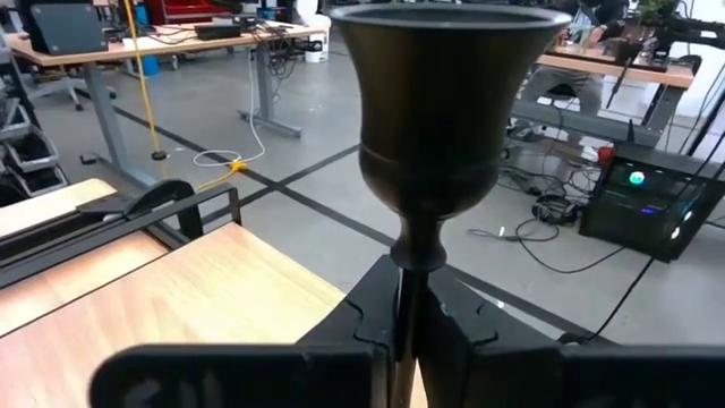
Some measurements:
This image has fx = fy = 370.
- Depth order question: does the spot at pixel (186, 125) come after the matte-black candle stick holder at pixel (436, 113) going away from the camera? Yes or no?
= Yes.
